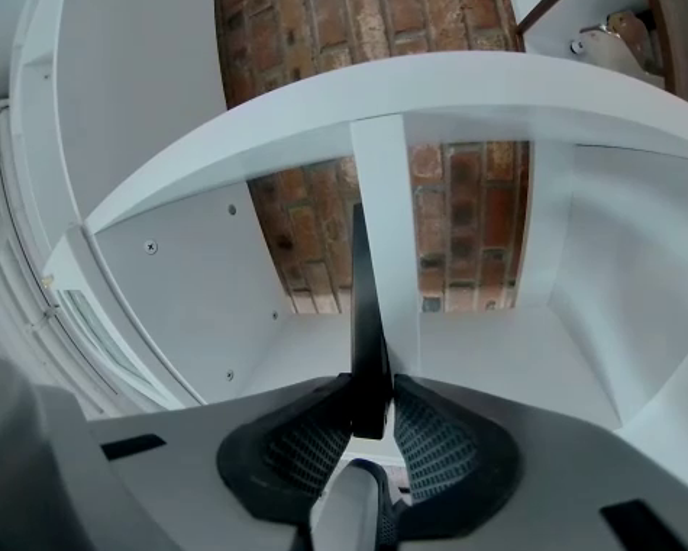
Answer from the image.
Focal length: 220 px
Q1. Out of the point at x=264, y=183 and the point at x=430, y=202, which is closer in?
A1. The point at x=430, y=202.

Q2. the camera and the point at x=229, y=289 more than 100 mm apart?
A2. Yes.

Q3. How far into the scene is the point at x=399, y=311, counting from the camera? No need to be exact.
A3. About 79 mm.

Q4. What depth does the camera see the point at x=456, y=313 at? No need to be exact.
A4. About 325 mm.

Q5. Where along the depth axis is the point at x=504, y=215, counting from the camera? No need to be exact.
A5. About 301 mm.

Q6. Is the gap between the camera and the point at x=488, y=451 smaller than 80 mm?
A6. Yes.

